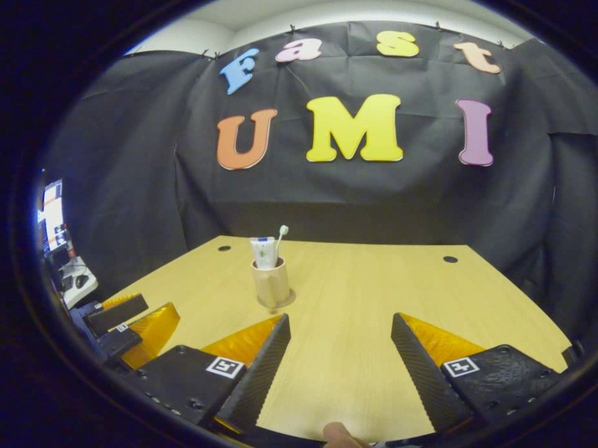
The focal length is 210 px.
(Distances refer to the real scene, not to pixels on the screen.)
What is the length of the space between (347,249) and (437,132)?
1.961 ft

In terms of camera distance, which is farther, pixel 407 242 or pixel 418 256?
pixel 407 242

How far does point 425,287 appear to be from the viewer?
42.4 cm

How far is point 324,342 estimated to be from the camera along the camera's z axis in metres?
0.305

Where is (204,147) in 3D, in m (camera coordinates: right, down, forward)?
(-0.468, -0.403, 0.851)

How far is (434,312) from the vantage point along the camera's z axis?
32.7cm

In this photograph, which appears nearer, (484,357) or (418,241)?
(484,357)

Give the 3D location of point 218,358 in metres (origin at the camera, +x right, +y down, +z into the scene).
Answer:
(-0.047, 0.076, 0.079)

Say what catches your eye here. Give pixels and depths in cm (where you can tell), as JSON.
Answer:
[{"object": "coaster", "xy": [287, 299], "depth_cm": 44.8}, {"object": "toothbrush", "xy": [282, 232]}]

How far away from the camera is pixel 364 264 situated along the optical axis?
59.2 cm

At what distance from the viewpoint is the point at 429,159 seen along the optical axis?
585 millimetres

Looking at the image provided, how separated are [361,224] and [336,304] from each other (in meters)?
0.412

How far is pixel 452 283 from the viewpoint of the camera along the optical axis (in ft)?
1.358

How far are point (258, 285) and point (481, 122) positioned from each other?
3.058ft

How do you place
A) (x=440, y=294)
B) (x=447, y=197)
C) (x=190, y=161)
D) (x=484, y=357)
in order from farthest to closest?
(x=190, y=161) > (x=447, y=197) > (x=440, y=294) > (x=484, y=357)

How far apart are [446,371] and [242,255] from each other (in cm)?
72.1

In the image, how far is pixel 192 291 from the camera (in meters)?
0.484

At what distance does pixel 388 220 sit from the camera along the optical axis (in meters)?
0.706
